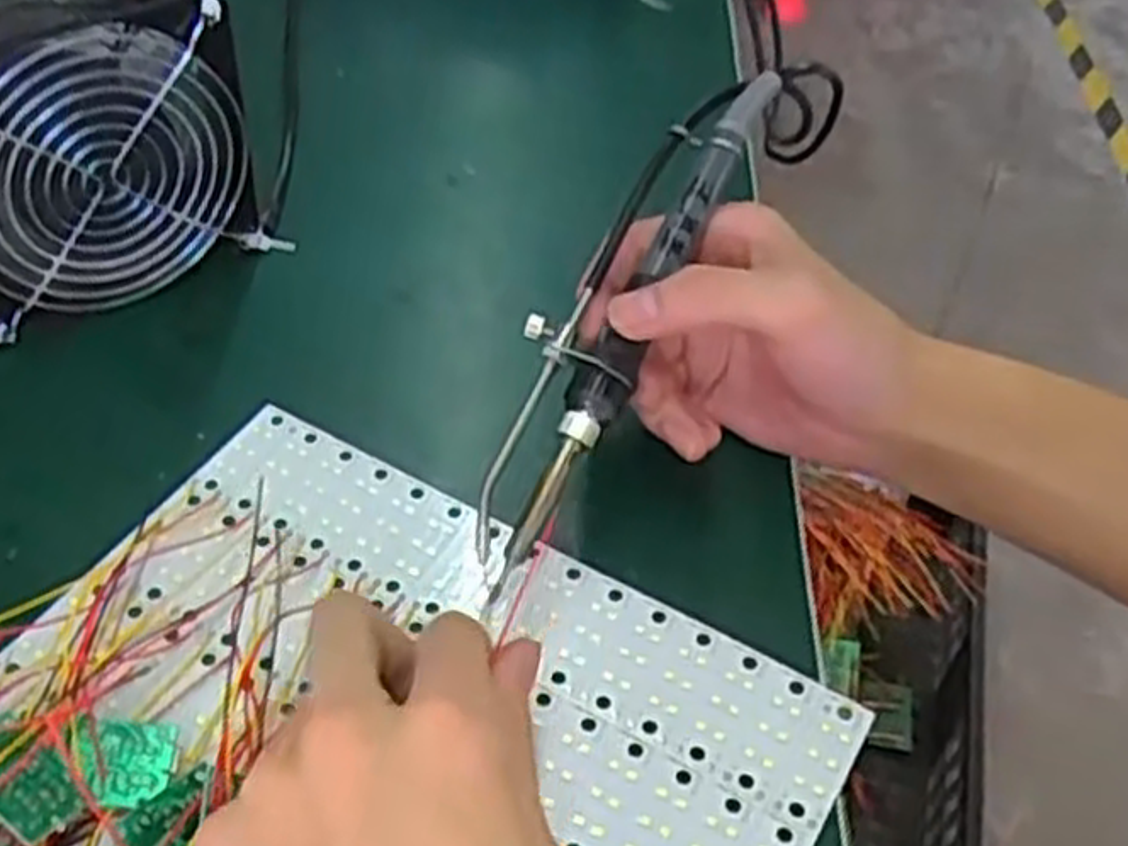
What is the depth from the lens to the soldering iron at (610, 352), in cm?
40.8
